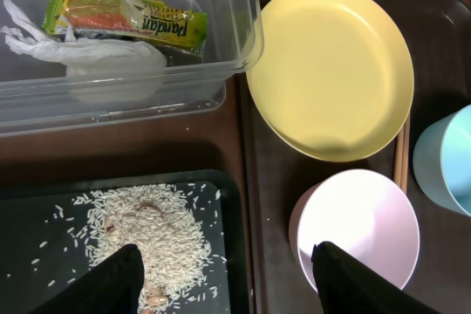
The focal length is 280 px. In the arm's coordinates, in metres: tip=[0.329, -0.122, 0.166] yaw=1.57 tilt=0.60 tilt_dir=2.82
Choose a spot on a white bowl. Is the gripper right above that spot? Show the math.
White bowl: at (354, 213)
Spot straight below the gripper: (184, 213)
Offset right in the picture ≈ 0.172 m
Offset up in the picture ≈ -0.001 m
Picture right, in the arm's axes = (cos(yaw), sin(yaw)) = (cos(1.57), sin(1.57)) = (0.001, 1.000)
Picture up, in the arm's axes = (-sin(yaw), cos(yaw)) = (-1.000, 0.001)
Move = offset right · picture right + offset up · picture up = 0.172 · (0.001, 1.000) + (-0.001) · (-1.000, 0.001) = (0.001, 0.172) m
New position = tip + move = (0.329, -0.122) + (0.001, 0.172) = (0.330, 0.050) m
Distance to move = √(0.001² + 0.172²) = 0.172 m
Lined up (within 0.02 m)? 0.172 ≥ 0.02, so no
